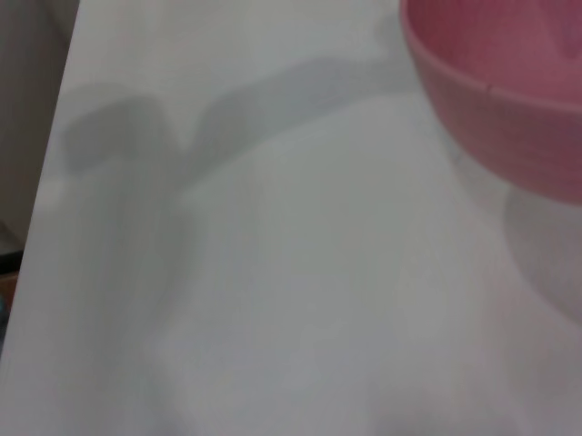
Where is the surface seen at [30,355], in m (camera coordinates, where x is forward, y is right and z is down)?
(0.274, -0.131, 0.067)

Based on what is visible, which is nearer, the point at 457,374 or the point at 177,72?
the point at 457,374

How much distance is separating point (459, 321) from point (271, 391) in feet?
0.294

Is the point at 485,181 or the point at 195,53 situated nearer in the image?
the point at 485,181

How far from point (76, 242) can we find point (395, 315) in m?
0.182

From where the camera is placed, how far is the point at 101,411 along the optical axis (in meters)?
0.250

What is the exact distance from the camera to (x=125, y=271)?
0.972 feet

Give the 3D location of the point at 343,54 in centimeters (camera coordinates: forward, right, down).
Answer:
(38.2, 3.2, -11.4)

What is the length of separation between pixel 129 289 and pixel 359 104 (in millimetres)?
177

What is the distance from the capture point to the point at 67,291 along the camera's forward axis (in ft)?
0.963

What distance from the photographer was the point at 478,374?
9.16 inches

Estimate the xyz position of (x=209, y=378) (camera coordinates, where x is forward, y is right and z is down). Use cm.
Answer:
(25.2, -4.0, 7.2)

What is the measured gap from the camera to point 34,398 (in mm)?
259

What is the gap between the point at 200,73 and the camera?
396 millimetres

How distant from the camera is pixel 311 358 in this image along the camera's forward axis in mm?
250

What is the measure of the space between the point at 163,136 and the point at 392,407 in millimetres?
224

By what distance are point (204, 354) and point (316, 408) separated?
60mm

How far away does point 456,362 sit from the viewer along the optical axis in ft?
0.778

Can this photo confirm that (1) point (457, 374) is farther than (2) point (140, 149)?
No

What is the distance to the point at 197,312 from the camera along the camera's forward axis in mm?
274

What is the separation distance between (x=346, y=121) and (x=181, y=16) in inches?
7.56
